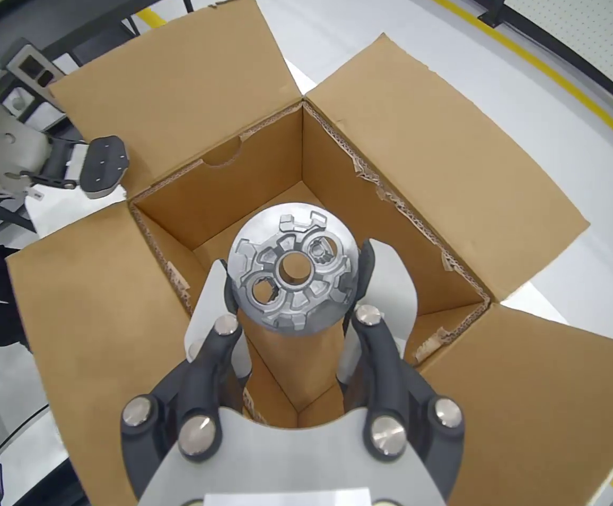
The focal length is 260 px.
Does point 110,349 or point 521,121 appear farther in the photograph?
point 521,121

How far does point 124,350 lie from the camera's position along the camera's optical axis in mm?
202

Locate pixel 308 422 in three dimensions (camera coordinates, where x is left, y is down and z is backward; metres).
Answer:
(-0.001, 0.196, -0.293)

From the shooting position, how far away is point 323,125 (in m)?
0.292

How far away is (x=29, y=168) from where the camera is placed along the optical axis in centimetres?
19.7

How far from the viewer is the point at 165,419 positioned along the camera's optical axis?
0.068 meters

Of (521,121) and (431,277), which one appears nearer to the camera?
(431,277)

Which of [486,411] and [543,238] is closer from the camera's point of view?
[486,411]

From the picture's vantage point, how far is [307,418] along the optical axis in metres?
0.307

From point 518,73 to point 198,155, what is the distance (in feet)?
6.901

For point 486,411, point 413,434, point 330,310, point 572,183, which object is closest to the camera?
point 413,434

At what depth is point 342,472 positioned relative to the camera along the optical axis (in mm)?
53

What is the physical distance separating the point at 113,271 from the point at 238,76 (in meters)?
0.225

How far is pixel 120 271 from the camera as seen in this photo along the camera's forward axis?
224 mm

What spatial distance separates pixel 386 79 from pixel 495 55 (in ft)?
6.397

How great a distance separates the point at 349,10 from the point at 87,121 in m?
2.089

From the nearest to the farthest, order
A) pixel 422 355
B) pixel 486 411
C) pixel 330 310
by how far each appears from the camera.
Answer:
pixel 330 310 → pixel 486 411 → pixel 422 355

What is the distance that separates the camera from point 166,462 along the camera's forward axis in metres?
0.053

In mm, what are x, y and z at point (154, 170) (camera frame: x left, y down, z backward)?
(158, -82, -258)

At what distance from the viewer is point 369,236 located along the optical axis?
1.159 ft

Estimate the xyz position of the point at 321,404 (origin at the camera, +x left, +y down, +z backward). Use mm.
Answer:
(-16, 189, -315)

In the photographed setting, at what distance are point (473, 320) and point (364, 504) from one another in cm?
23.0

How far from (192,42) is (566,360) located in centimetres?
39.2
